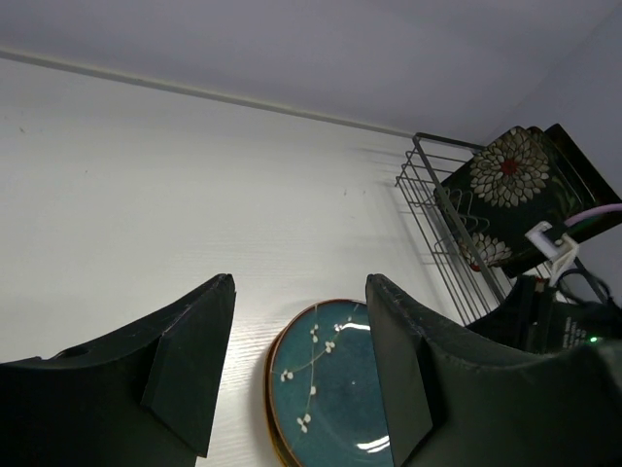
Along the camera's viewing axis, the spot at (x=89, y=14) is 21.2 in out.
Along the camera's viewing axis, the spot at (x=294, y=142) is 26.7 in out.
The spot at (x=249, y=292) and the spot at (x=299, y=168) differ in depth, and the closer of them is the spot at (x=249, y=292).
The spot at (x=295, y=436) is at a depth of 14.4 in.
Measured point to point, the spot at (x=465, y=244) and the spot at (x=89, y=14) are 26.7 in apart.
The distance between the lens and the spot at (x=369, y=241) is 23.9 in.
The z-distance from the camera to the spot at (x=465, y=244) is 25.8 in.
